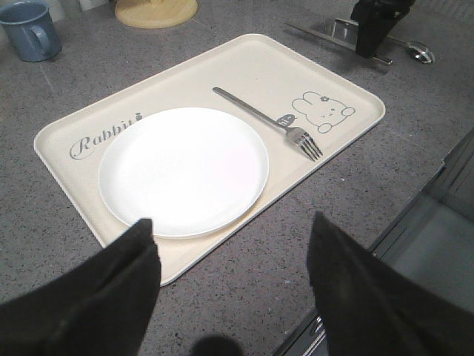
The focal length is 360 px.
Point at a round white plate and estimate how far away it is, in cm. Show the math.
Position in the image: (187, 168)
Endpoints: (98, 183), (268, 162)
Span in pixels = sqrt((268 - 98)**2 + (183 - 162)**2) = 171 px
Actual span ~ 18.1 cm
Distance = focal length * actual span / span in pixels = 360 * 18.1 / 171 = 38.1 cm
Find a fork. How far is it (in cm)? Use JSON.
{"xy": [297, 136], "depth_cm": 42.5}
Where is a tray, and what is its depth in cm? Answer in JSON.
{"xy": [254, 67], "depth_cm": 54.6}
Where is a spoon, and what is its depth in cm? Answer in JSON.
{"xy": [418, 51], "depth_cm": 55.3}
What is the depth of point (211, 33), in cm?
61.9
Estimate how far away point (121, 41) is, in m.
0.607
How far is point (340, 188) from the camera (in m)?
0.393
